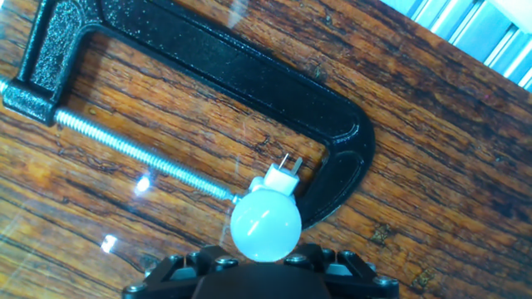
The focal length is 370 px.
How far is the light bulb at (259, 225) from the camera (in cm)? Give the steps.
Physical span ≈ 4.8 cm
Edges: (230, 225), (301, 225)
Apparent span = 301 − 230 = 71 px
Distance = focal length × physical span ÷ apparent span = 370 × 4.8 ÷ 71 = 25.0 cm
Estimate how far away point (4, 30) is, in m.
0.299
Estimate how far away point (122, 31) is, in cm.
28.8
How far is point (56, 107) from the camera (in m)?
0.301
